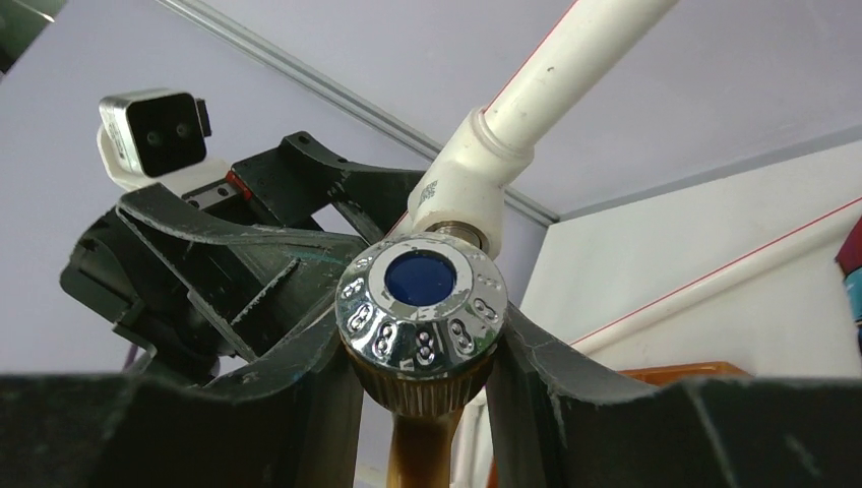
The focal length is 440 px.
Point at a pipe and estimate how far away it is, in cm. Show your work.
Pixel: (603, 25)
Edge pixels: (550, 32), (598, 80)
Apparent size = √((598 - 550)² + (80 - 32)²) = 68 px
True size ≈ 2.2 cm
Depth = focal length · true size / apparent size = 440 · 2.2 / 68 = 14.2 cm
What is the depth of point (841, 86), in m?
0.43
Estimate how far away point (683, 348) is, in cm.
49.6
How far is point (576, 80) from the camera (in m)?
0.14
